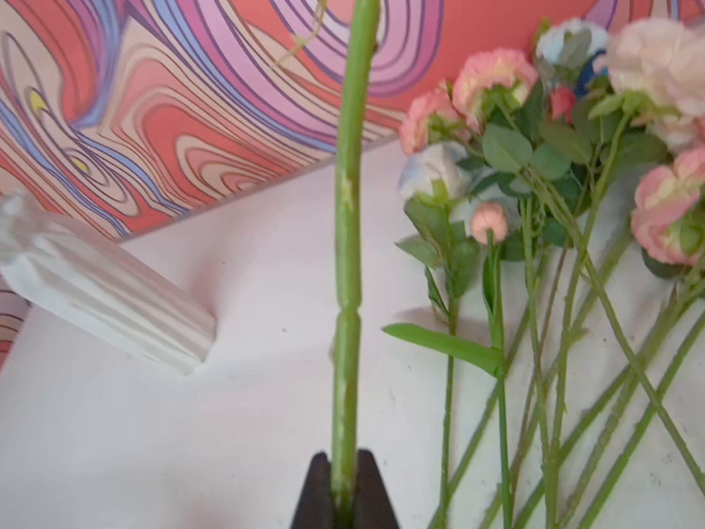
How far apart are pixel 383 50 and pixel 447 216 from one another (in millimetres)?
209

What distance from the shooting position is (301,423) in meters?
0.404

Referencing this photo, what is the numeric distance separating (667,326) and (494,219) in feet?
0.463

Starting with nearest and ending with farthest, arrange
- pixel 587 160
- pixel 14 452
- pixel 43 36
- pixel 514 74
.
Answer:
pixel 587 160, pixel 514 74, pixel 43 36, pixel 14 452

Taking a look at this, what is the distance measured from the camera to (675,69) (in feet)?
1.004

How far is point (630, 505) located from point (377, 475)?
0.271 metres

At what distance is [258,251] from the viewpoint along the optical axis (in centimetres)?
54.9

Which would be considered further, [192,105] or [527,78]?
[192,105]

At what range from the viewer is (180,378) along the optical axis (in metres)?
0.498

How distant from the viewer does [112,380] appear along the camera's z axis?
1.806ft

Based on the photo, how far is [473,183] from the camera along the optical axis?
43.8cm

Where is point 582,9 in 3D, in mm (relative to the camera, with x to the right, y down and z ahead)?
(247, -258, 450)

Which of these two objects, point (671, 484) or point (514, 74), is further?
point (514, 74)

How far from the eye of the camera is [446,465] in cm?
32.9

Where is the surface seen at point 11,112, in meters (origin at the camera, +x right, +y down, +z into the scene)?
(-0.482, -0.201, 0.569)

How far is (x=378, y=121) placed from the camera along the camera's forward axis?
0.563m

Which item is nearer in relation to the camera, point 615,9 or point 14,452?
point 615,9

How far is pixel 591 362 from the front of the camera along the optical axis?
0.324 meters

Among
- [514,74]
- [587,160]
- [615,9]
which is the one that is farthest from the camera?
[615,9]

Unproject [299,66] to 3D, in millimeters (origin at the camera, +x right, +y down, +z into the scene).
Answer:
(-67, -231, 510)

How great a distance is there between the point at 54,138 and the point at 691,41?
0.745 m

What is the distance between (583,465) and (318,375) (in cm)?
22.4

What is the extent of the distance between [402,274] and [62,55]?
1.607ft
